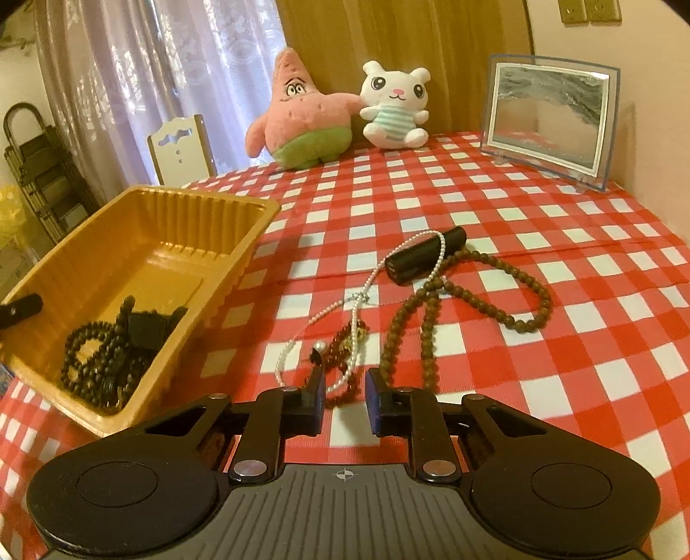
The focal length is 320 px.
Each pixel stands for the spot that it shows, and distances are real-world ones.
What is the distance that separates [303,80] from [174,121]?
121.1 cm

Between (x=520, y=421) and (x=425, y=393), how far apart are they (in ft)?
0.10

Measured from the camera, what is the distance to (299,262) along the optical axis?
313 mm

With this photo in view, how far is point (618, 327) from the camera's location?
0.17 meters

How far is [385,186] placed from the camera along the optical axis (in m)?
0.42

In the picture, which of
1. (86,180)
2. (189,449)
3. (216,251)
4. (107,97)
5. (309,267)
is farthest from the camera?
(86,180)

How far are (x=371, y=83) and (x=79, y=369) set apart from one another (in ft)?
1.95

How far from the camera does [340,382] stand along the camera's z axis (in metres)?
0.19

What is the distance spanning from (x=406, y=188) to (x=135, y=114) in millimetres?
1749

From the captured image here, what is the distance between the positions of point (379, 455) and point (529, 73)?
0.50m

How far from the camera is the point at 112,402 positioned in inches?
6.91

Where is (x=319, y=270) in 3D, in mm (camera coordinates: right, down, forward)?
(-22, -25, 294)

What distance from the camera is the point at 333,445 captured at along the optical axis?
161mm

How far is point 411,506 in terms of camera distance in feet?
0.15

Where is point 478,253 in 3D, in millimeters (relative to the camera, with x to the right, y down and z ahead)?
(113, -37, 255)

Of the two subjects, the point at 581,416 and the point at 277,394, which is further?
the point at 581,416

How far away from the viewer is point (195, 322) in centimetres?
19.0

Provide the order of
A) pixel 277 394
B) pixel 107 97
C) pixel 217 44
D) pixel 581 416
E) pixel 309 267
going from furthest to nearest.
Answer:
pixel 107 97 > pixel 217 44 > pixel 309 267 > pixel 581 416 > pixel 277 394

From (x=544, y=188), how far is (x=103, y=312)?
1.756ft

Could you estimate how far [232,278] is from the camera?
0.819 feet

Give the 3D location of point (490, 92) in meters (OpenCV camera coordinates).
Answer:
(0.227, -0.319, 0.391)

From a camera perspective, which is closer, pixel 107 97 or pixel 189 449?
pixel 189 449

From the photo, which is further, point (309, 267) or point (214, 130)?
point (214, 130)
